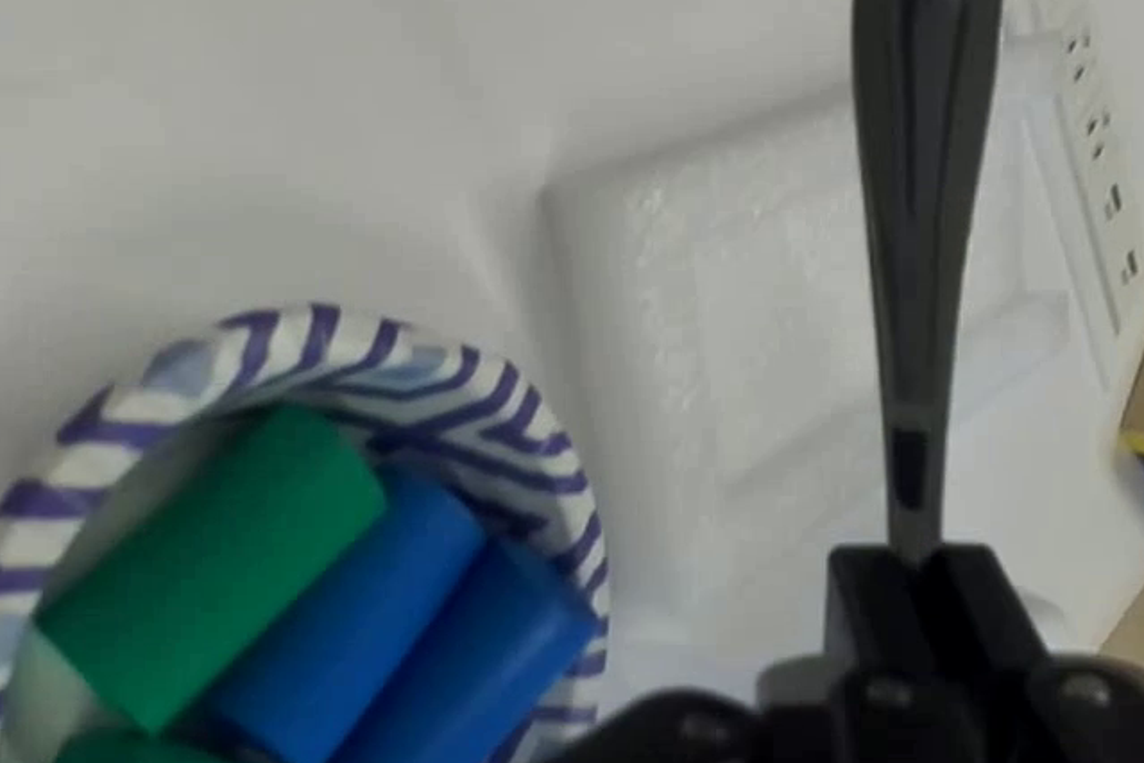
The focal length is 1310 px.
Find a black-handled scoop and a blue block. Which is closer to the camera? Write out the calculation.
Black-handled scoop: at (924, 8), depth ≈ 16.3 cm
Blue block: at (305, 679), depth ≈ 25.4 cm
Depths: 16.3 < 25.4
Answer: black-handled scoop
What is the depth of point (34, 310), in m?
0.235
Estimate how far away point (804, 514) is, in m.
0.401
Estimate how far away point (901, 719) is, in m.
0.124
